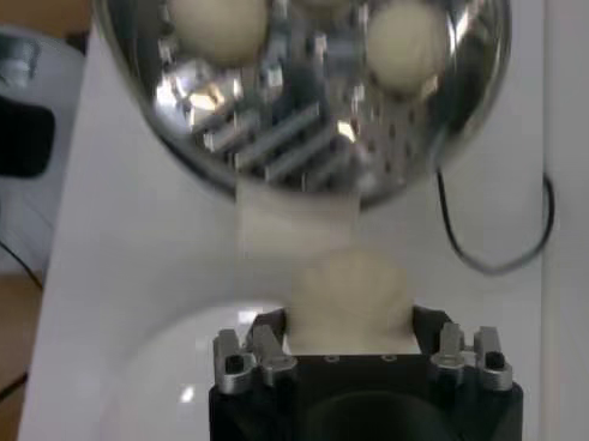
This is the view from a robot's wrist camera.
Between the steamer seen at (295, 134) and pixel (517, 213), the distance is 33.6 centimeters.
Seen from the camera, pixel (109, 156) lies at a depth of 47.6 centimeters.
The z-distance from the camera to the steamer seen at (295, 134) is 33.8 centimeters.
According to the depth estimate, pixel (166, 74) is 33.4 centimeters from the camera.
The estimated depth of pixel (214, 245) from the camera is 46.6 centimeters.
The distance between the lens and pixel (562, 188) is 49.9 centimeters.
